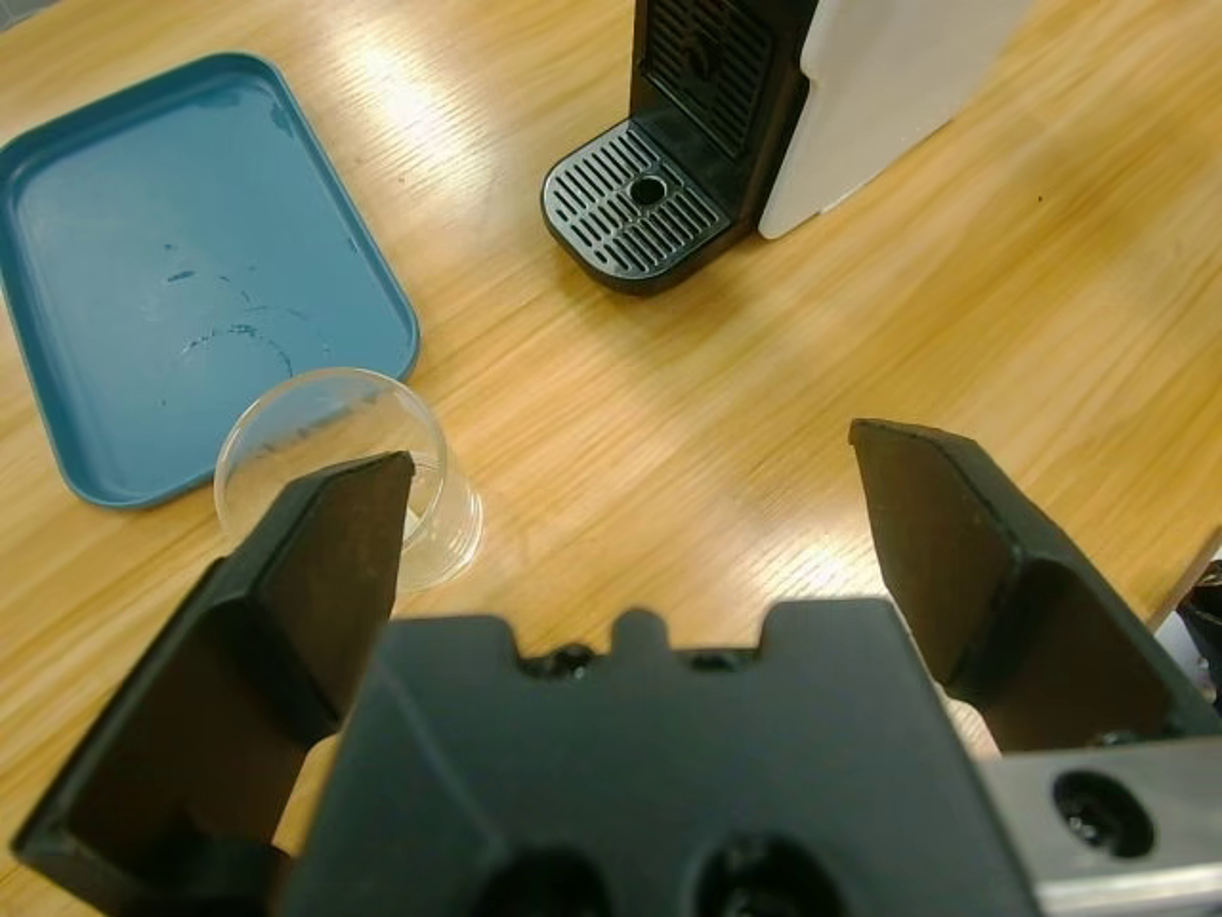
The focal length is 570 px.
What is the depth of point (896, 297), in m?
0.314
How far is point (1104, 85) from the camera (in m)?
0.370
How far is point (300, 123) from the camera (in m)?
0.308
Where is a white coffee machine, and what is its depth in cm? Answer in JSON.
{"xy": [770, 104], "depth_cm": 22.8}
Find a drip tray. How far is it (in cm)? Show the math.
Location: (621, 205)
Opposite edges: (571, 156), (687, 272)
Size in the image = √((687 − 571)² + (272 − 156)²) = 164 px
True size ≈ 8.4 cm
Depth = focal length × true size ÷ size in the image = 570 × 8.4 ÷ 164 = 29.2 cm
